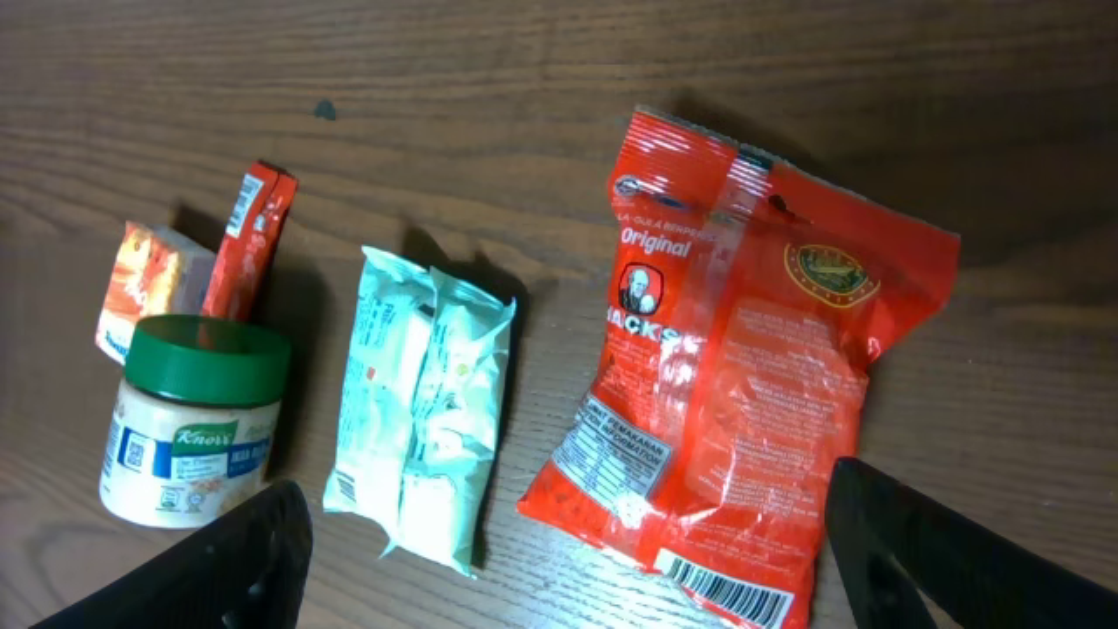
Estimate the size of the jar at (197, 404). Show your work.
Real size ≈ 9.3 cm
Edges: (170, 527), (216, 320)
Apparent size = sqrt((216 - 170)^2 + (527 - 320)^2) = 212 px
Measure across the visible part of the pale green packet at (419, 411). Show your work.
Real size ≈ 11.7 cm
Edges: (397, 546), (443, 274)
Apparent size = sqrt((443 - 397)^2 + (546 - 274)^2) = 276 px
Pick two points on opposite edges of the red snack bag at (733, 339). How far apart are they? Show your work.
Real size ≈ 14.1 cm
Edges: (637, 563), (804, 174)
Apparent size = sqrt((804 - 637)^2 + (563 - 174)^2) = 423 px
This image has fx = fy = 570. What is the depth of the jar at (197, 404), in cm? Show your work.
Distance from the camera = focal length * real size / apparent size = 570 * 9.3 / 212 = 25.0 cm
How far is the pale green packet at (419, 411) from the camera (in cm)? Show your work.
Distance from the camera = focal length * real size / apparent size = 570 * 11.7 / 276 = 24.2 cm
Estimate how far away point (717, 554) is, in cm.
17.8
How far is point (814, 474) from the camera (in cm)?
16.7
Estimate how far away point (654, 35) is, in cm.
22.3
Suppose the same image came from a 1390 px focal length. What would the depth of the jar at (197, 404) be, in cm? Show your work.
Distance from the camera = focal length * real size / apparent size = 1390 * 9.3 / 212 = 61.0 cm
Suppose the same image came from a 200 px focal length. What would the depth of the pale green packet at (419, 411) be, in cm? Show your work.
Distance from the camera = focal length * real size / apparent size = 200 * 11.7 / 276 = 8.5 cm
